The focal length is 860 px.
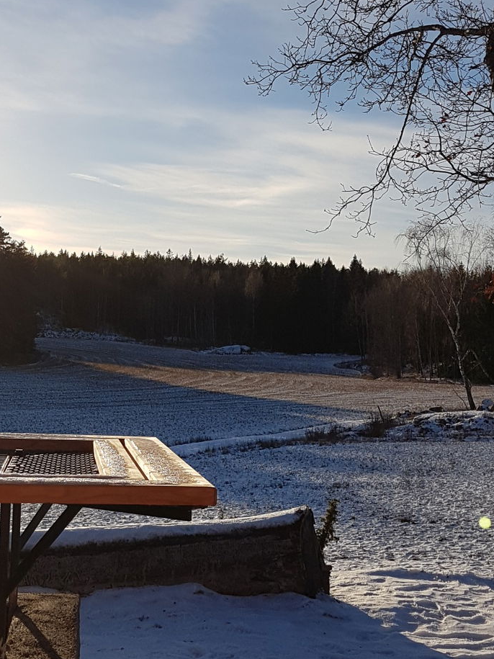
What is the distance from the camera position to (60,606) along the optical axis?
4.19 meters

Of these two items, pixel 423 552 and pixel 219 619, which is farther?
pixel 423 552

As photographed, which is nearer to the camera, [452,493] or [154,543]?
[154,543]

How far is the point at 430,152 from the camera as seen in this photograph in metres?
8.36

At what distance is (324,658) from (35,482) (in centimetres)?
356

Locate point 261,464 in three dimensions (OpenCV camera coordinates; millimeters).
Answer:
(281, 2894, 18493)

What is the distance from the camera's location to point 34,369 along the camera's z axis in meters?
47.2

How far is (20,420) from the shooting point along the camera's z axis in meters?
24.1

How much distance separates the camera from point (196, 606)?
667 cm

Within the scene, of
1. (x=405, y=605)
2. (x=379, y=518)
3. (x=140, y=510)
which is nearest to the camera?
(x=140, y=510)

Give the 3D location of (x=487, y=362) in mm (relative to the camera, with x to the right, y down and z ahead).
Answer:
(11808, 1670, 44541)

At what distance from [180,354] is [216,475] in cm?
5109

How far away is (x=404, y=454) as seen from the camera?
21272 millimetres

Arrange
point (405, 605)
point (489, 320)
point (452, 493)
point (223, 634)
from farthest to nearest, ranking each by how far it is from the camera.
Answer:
point (489, 320) → point (452, 493) → point (405, 605) → point (223, 634)

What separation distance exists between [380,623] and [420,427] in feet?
63.8

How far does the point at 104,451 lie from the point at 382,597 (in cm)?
434

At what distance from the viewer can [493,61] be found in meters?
8.59

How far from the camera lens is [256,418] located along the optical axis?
95.3 feet

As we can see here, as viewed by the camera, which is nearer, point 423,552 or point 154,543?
point 154,543

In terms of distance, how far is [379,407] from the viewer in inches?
1296

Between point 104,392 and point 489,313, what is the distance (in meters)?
19.7

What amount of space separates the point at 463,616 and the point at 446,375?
43.9m

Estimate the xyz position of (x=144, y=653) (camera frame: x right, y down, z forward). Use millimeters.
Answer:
(-669, 2100, 5515)
